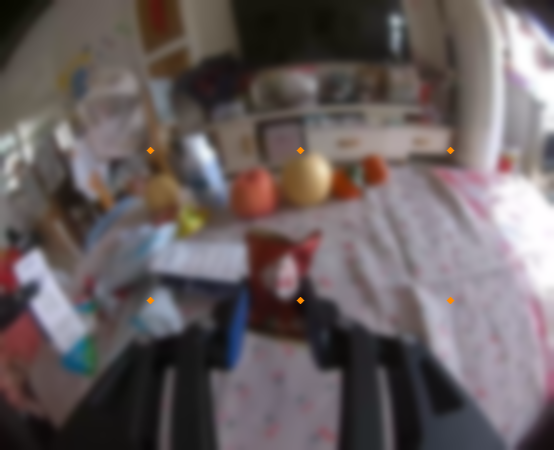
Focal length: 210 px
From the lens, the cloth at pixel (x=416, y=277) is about 19.3 centimetres away.
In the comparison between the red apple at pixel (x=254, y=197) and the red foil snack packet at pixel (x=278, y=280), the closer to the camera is the red foil snack packet.
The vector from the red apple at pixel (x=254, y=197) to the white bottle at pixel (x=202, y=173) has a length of 9.8 centimetres.
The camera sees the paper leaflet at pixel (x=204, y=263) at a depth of 20.4 centimetres.
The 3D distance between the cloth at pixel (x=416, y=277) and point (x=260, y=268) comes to 18.2 centimetres.
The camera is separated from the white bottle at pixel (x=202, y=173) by 31.1 centimetres.
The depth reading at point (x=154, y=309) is 17.0 centimetres.
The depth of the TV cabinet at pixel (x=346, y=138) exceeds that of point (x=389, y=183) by 84.1 centimetres.
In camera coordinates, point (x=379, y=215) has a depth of 28.0 centimetres.
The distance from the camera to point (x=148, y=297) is 17.9 centimetres.
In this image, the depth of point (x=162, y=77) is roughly 117.8 centimetres.
